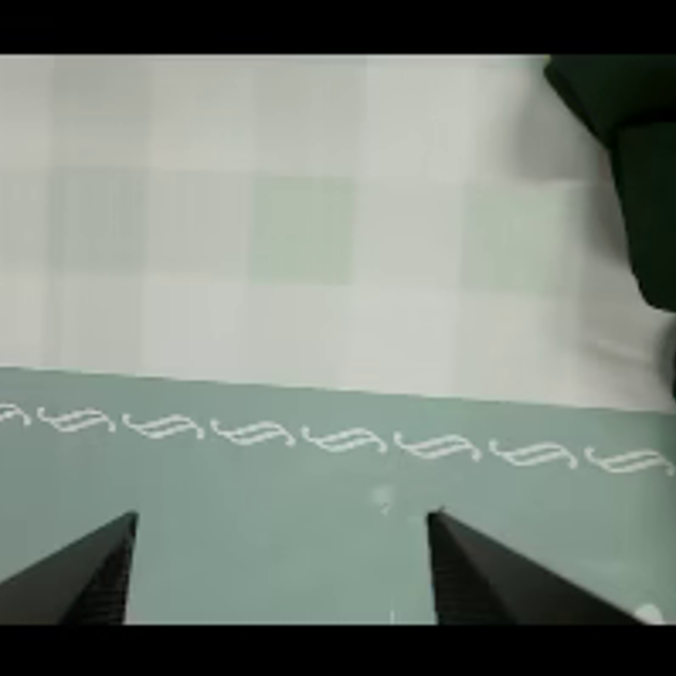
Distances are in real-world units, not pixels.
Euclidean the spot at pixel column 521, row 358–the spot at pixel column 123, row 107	7.0 in
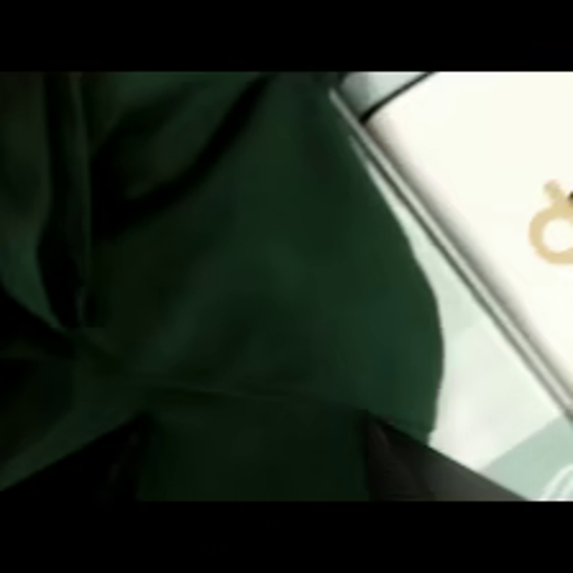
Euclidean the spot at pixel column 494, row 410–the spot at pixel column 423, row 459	2.7 in
